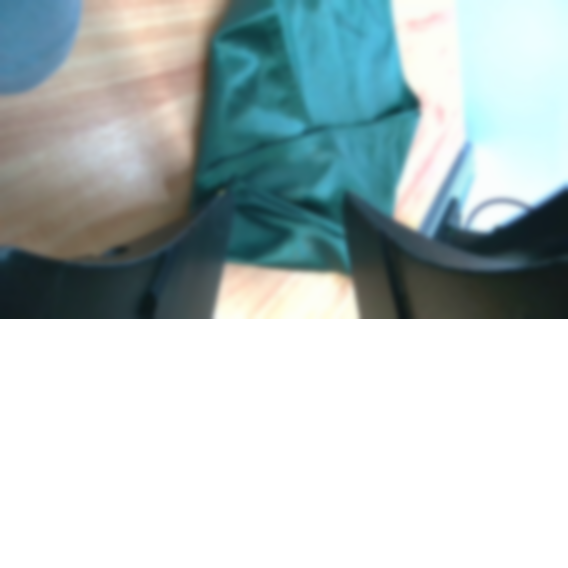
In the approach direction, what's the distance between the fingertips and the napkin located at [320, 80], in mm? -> 100 mm
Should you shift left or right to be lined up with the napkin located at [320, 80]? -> Right
